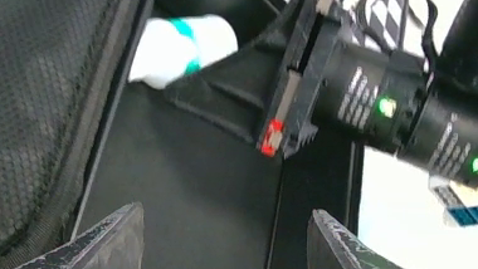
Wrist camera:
the tray at (185, 220) lateral offset relative to the gripper (cm; positive means right): -4.0
forward distance from the fingertips along the gripper's axis to the tray at (185, 220) (cm): 11.7
